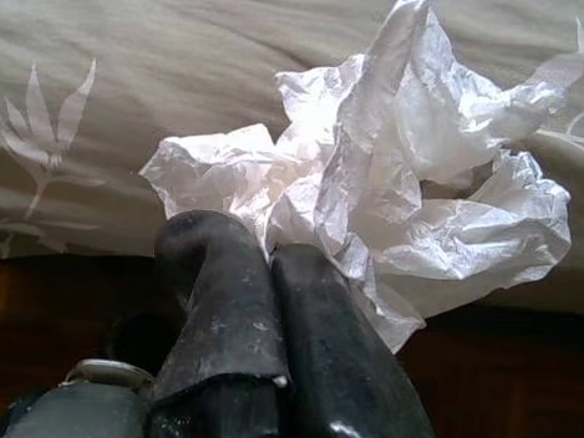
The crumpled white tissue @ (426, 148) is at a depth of 121 millimeters.
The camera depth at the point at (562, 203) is 118 millimeters.
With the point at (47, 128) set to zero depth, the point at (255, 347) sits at -176 millimeters.
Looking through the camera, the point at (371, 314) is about 108 millimeters away.
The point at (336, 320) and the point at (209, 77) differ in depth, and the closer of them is the point at (336, 320).
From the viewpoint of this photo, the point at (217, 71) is 243 millimeters away.
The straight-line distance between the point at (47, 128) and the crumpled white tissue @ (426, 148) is 191 millimeters.
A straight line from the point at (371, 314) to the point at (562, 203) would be 51 millimeters long.
